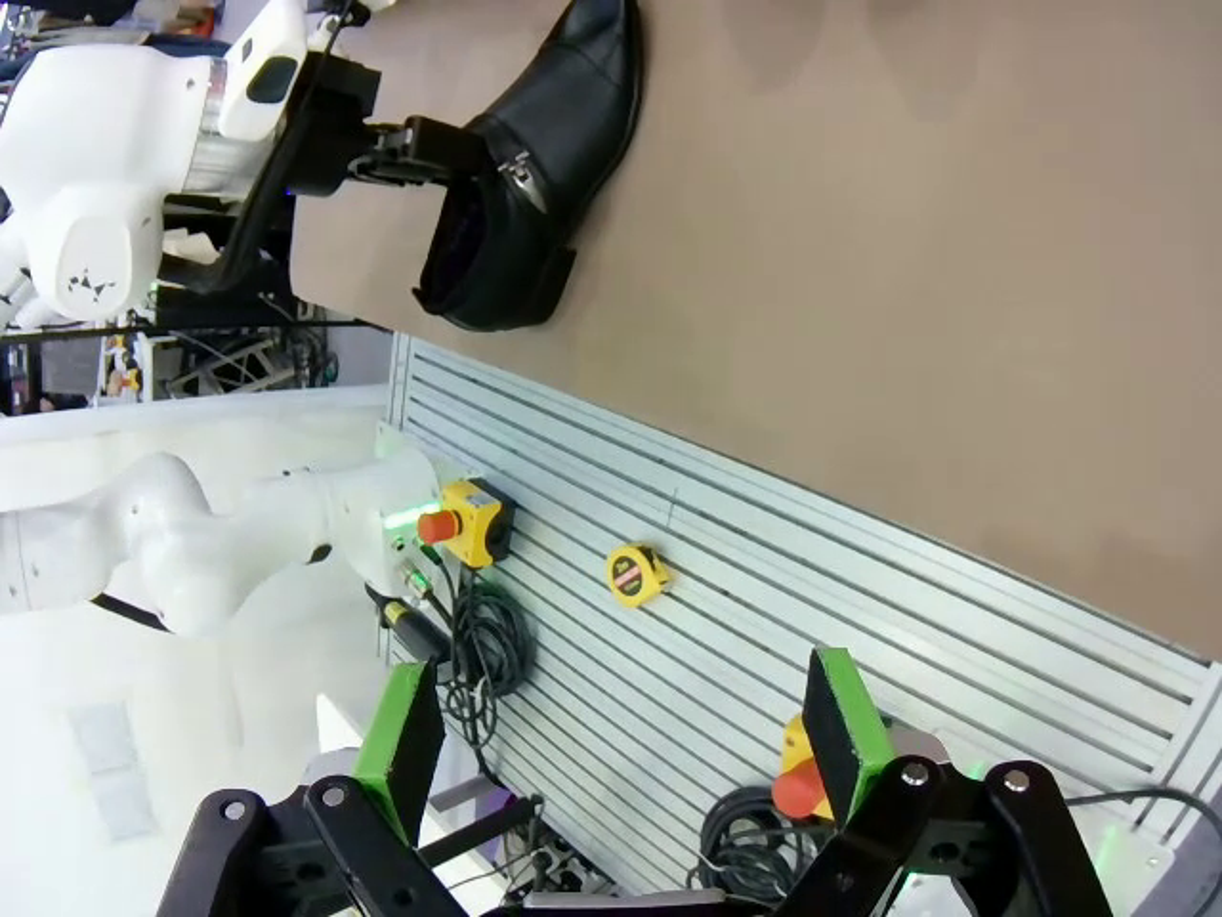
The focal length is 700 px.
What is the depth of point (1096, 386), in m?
0.270
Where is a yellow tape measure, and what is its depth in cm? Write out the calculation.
Pixel: (638, 572)
Opposite edges: (617, 549), (654, 598)
Size in the image = √((654 - 617)² + (598 - 549)²) = 61 px
Actual size ≈ 5.9 cm
Distance from the camera = focal length · actual size / size in the image = 700 · 5.9 / 61 = 67.7 cm
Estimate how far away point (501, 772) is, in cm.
91.0
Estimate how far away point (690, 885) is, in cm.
65.5
